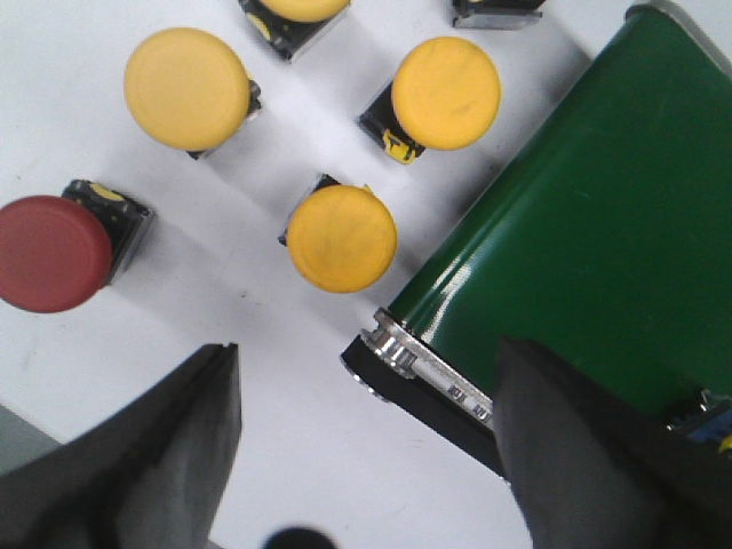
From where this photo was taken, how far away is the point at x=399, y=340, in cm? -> Approximately 21 centimetres.
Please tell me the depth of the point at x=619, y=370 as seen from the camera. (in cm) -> Approximately 22 centimetres.
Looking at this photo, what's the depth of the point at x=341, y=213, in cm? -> Approximately 19 centimetres.
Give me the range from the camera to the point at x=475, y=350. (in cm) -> Approximately 21 centimetres.
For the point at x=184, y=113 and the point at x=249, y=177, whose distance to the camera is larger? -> The point at x=249, y=177.
